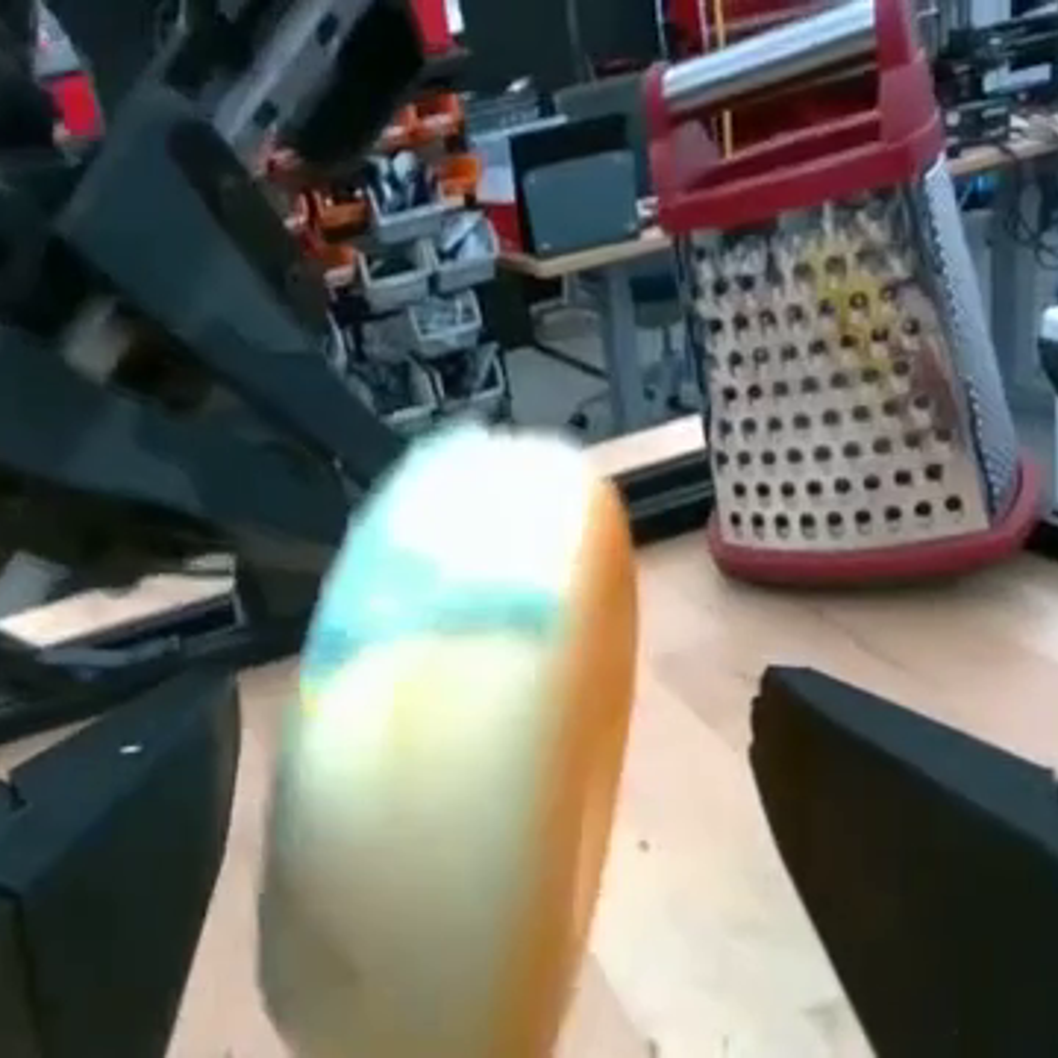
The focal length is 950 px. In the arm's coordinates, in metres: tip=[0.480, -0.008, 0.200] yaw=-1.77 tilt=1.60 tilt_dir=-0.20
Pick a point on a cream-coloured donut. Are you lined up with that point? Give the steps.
Cream-coloured donut: pixel (448, 765)
Spot straight below the gripper: (490, 698)
Gap right in the picture ≈ -0.004 m
Gap up in the picture ≈ -0.027 m
Picture right, in the arm's axes = (cos(yaw), sin(yaw)) = (cos(-1.77), sin(-1.77)) = (-0.198, -0.980)
Picture up, in the arm's axes = (-sin(yaw), cos(yaw)) = (0.980, -0.198)
Move = gap right × picture right + gap up × picture up = -0.004 × (-0.198, -0.980) + (-0.027) × (0.980, -0.198) = (-0.026, 0.009) m
New position = tip + move = (0.480, -0.008) + (-0.026, 0.009) = (0.454, 0.001) m
Length of the move = √((-0.026)² + 0.009²) = 0.028 m
Lined up (within 0.02 m)? 0.028 ≥ 0.02, so no
